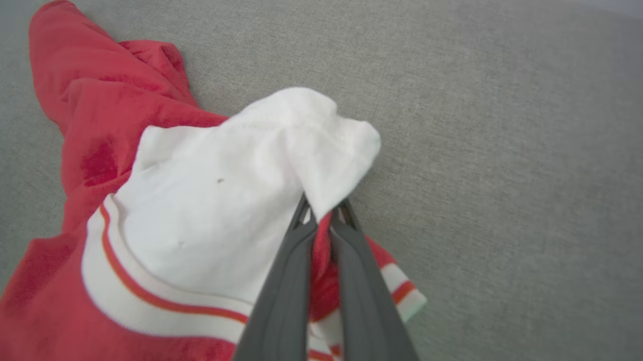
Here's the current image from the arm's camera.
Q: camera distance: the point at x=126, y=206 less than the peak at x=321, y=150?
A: no
